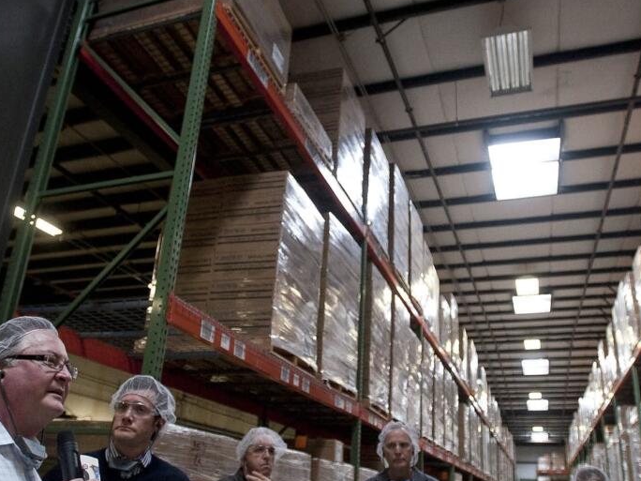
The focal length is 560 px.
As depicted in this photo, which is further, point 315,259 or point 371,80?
point 371,80

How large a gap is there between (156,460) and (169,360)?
1.49 metres

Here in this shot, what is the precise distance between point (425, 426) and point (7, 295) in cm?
597

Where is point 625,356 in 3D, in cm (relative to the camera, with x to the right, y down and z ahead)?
(558, 212, 966)

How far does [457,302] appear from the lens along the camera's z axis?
13.6m

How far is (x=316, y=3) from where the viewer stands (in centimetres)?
609

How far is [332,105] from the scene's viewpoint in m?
5.65

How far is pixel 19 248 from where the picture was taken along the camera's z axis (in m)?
3.59

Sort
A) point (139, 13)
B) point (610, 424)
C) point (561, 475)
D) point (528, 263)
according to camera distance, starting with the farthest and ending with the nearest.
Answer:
point (561, 475) > point (610, 424) > point (528, 263) > point (139, 13)

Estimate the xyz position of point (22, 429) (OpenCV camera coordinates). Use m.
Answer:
(-0.72, 0.46, 1.40)

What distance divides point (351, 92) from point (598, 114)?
3643mm

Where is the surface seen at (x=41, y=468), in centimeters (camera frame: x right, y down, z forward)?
(-148, 123, 308)

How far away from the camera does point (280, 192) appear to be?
4.15 metres

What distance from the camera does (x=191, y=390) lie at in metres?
4.19

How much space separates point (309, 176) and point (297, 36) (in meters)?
2.20

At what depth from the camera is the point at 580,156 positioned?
8.28 m

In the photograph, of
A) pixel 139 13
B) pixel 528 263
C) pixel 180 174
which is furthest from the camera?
pixel 528 263

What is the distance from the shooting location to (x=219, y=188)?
445 centimetres

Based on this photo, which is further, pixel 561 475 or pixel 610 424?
pixel 561 475

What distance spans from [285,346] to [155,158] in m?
2.03

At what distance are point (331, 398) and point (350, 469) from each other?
2.59ft

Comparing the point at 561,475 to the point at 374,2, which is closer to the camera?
the point at 374,2

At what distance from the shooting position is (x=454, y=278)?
12482 millimetres
